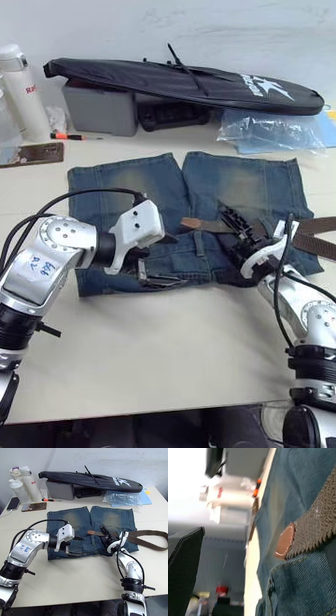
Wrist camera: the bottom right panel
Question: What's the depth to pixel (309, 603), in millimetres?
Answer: About 107 mm.

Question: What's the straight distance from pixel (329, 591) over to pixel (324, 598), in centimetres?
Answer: roughly 0.6 cm

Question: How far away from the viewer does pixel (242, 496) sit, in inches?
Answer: About 28.5 in.

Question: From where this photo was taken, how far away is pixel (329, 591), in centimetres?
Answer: Depth: 10.2 cm.

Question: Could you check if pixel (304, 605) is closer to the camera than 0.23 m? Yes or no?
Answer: Yes.

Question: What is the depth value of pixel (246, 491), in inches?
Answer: I'd say 28.2 in.

